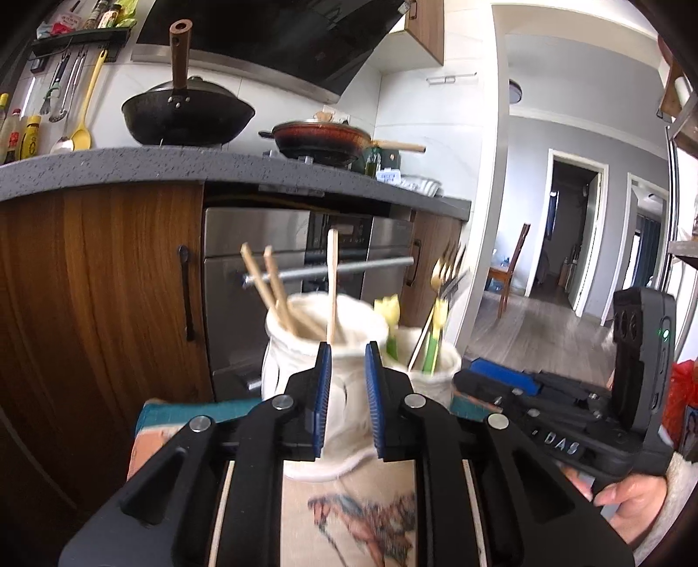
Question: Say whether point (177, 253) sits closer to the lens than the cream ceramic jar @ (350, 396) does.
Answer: no

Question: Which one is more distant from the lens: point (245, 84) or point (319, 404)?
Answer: point (245, 84)

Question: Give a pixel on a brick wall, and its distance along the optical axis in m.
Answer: not in the image

